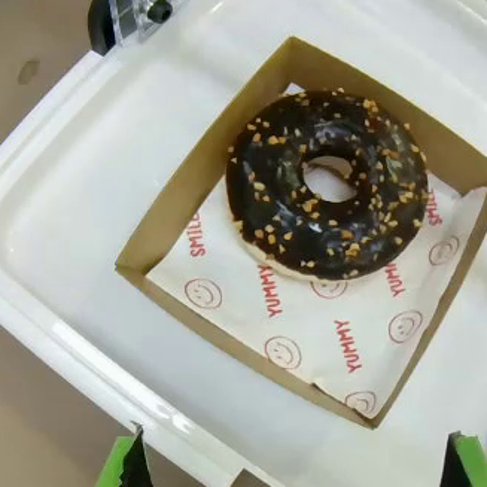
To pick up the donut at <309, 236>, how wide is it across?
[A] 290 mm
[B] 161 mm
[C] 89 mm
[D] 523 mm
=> C
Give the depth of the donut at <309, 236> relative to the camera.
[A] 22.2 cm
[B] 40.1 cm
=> A
